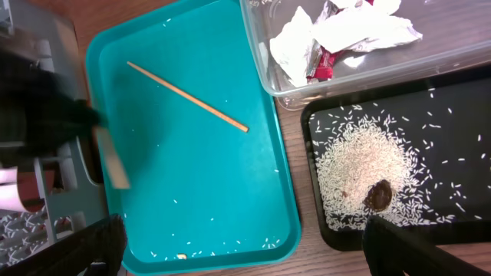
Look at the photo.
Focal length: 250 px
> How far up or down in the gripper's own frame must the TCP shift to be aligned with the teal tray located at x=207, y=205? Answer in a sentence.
Move the gripper 0.18 m down.
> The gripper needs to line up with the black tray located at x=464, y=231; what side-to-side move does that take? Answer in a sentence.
That's 0.26 m right.
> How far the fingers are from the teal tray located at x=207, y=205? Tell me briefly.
approx 0.30 m
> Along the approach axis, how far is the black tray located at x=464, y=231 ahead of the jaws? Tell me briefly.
0.15 m from the fingertips.
